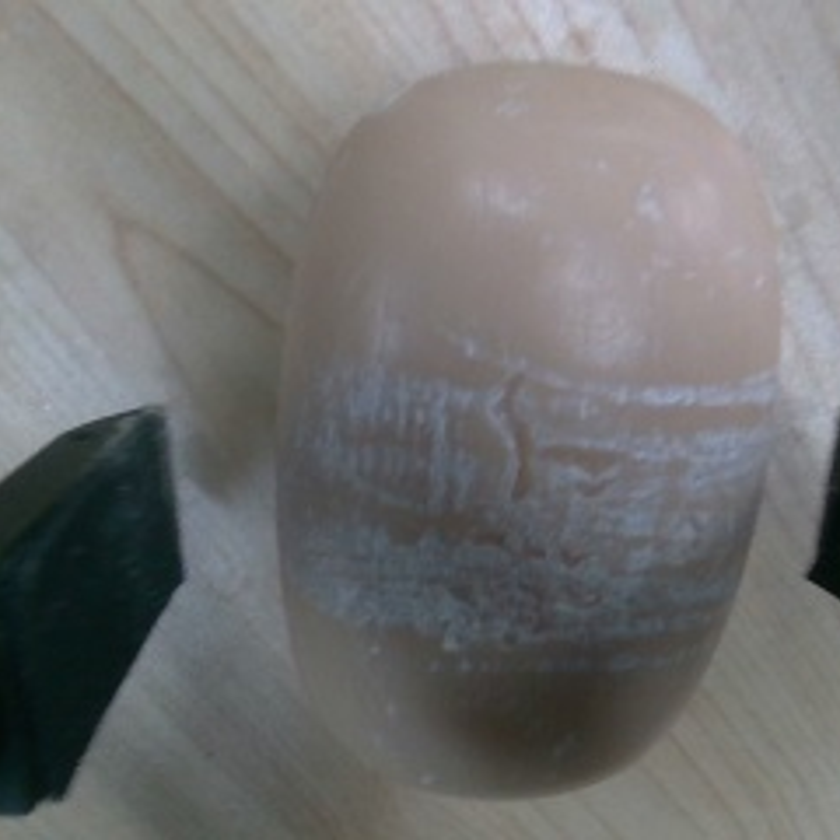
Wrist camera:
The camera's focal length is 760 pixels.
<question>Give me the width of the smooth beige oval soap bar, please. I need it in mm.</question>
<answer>47 millimeters</answer>
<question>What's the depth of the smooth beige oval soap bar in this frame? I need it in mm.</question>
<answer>65 millimeters</answer>
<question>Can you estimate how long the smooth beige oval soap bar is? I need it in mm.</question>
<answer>73 millimeters</answer>
